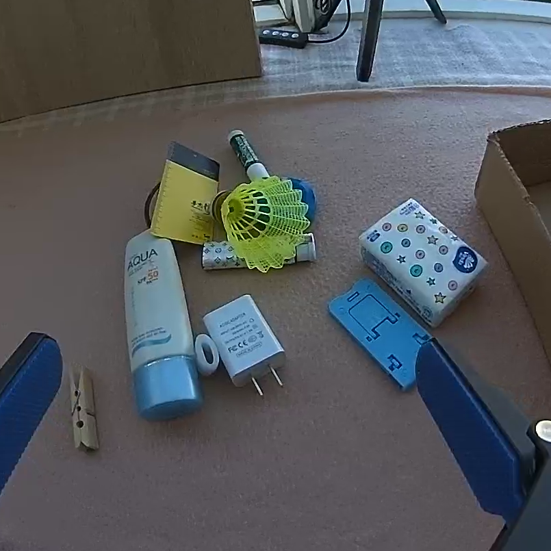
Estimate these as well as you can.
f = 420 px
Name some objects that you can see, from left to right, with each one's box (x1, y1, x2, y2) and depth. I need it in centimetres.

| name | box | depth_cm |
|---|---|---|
| wooden clothespin | [69, 366, 99, 451] | 24.3 |
| white ring | [194, 333, 220, 376] | 24.9 |
| white power adapter | [203, 295, 285, 396] | 24.4 |
| yellow-green shuttlecock | [220, 177, 310, 272] | 29.5 |
| green glue stick | [228, 129, 270, 181] | 34.9 |
| blue plastic card | [329, 279, 431, 390] | 25.6 |
| cardboard box | [359, 198, 487, 327] | 24.8 |

